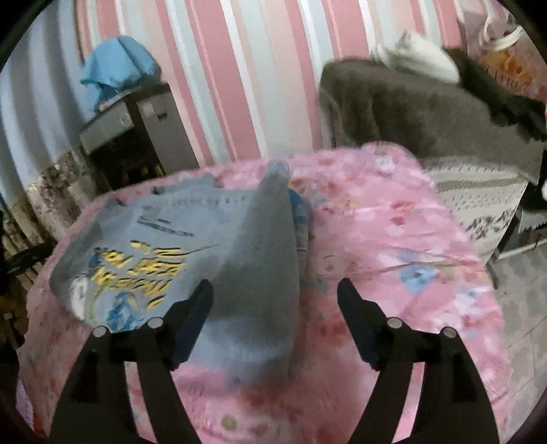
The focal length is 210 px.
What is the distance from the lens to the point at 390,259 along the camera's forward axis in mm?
189

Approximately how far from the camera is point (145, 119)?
1.947 ft

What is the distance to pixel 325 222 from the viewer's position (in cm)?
25.1

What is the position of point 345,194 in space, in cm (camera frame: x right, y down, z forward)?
(10.2, -4.3, 28.6)

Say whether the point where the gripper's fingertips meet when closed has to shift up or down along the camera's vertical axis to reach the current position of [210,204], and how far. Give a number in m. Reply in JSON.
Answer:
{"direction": "up", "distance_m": 0.067}

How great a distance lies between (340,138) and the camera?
0.683 metres

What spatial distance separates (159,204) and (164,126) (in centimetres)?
60.3

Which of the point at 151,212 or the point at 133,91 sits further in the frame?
the point at 133,91

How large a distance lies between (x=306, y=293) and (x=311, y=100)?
80.3 centimetres

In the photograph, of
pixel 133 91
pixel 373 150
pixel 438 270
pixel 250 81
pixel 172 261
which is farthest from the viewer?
pixel 250 81

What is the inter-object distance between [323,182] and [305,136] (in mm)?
624

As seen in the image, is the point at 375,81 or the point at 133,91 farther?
the point at 133,91

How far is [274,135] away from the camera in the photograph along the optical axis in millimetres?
866

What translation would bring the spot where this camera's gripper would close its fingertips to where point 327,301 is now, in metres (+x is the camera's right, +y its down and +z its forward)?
(0.046, 0.031, 0.044)

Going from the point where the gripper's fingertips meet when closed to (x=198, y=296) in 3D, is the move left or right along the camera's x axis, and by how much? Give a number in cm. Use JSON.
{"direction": "left", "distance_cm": 3.8}

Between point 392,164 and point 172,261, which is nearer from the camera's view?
point 172,261

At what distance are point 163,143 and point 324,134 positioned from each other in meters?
0.674

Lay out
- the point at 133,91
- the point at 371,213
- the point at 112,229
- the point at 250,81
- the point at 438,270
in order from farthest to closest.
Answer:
1. the point at 250,81
2. the point at 133,91
3. the point at 112,229
4. the point at 371,213
5. the point at 438,270

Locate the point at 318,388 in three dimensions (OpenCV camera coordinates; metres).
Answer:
(0.033, 0.121, 0.117)

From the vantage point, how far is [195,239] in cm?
24.6

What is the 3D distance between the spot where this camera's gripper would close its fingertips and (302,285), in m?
0.072

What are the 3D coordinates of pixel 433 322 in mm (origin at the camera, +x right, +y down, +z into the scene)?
(136, 83, 126)

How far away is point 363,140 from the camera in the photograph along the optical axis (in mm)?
406

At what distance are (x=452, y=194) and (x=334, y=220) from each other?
1.419 ft

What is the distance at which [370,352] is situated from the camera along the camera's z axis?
0.207ft

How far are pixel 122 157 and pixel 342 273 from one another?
2.824 feet

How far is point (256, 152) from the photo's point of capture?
0.936 meters
